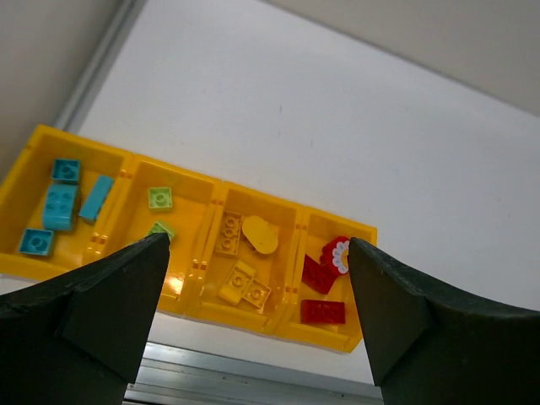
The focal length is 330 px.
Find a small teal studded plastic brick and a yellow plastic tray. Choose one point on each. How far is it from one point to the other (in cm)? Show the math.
Small teal studded plastic brick: pixel (38, 240), depth ≈ 41.7 cm
Yellow plastic tray: pixel (274, 269), depth ≈ 48.5 cm
Offset across the image ≈ 30.5 cm
Depth offset = 48.5 - 41.7 = 6.8 cm
Distance = √(offset across the image² + depth offset²) = √(30.5² + 6.8²) = 31.2 cm
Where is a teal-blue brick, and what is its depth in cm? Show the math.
Location: (90, 208)
Edges: (85, 220), (107, 177)
Apparent span = √((107 - 85)² + (220 - 177)²) = 48 px
Real span ≈ 6.5 cm
Depth = focal length × real span / apparent span = 330 × 6.5 / 48 = 44.7 cm
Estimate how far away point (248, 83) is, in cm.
62.1
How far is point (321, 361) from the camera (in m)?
0.481
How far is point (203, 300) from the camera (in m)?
0.456
